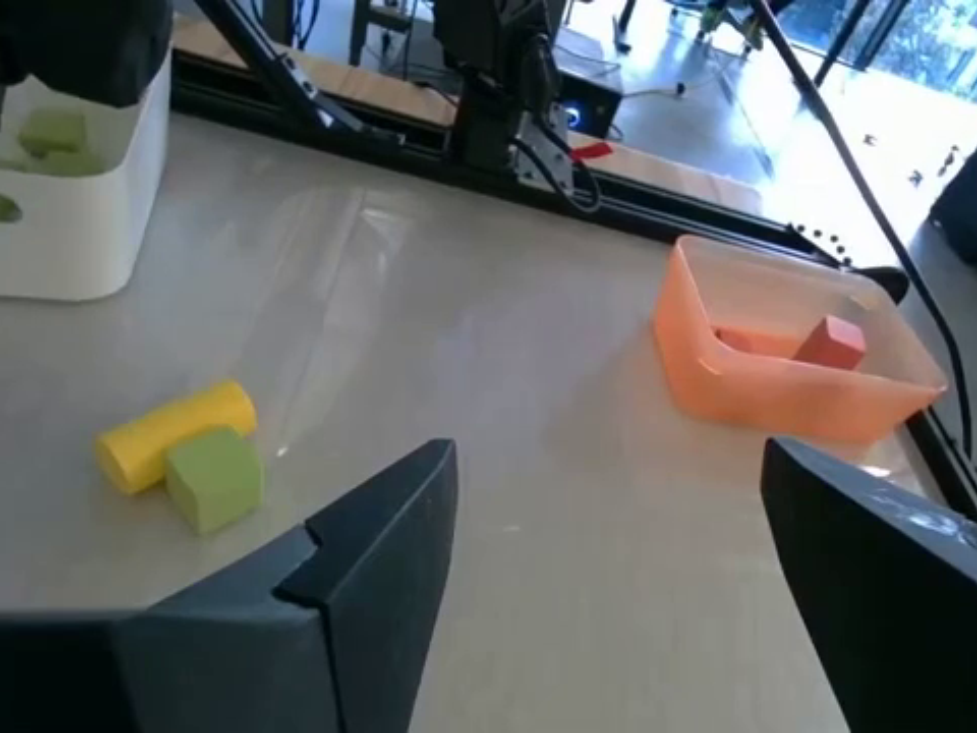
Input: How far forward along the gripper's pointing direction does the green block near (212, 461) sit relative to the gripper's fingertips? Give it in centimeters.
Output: 14.9cm
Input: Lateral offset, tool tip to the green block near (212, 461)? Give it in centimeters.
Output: 16.0cm to the left
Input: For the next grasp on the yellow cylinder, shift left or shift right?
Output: left
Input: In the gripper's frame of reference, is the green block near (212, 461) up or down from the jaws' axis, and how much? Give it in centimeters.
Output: 8.3cm down
